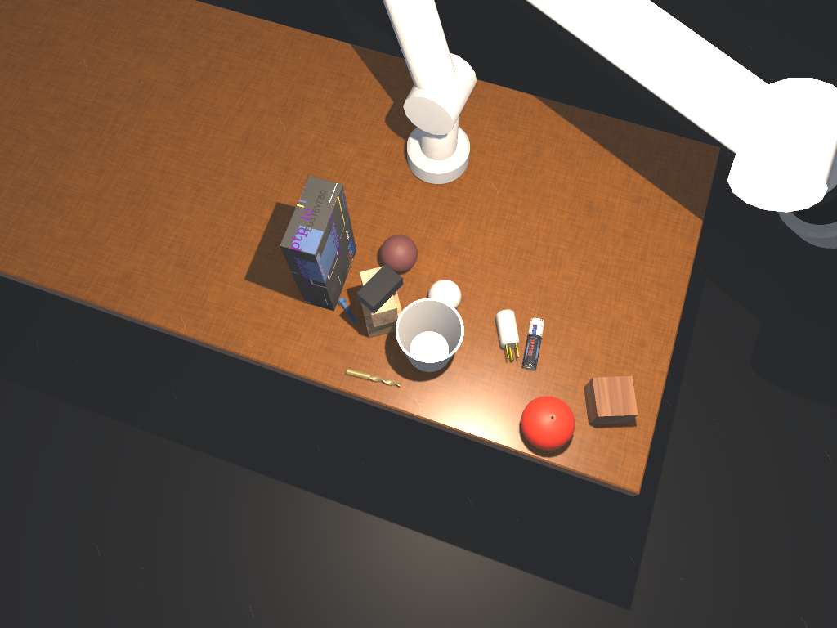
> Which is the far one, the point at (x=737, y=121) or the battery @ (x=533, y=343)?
The battery @ (x=533, y=343)
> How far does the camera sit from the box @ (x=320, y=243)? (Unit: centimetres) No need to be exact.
75 cm
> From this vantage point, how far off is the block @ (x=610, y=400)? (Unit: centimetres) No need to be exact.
81 cm
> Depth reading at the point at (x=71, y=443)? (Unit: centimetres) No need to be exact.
162 cm
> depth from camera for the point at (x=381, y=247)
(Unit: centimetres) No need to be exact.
90 cm
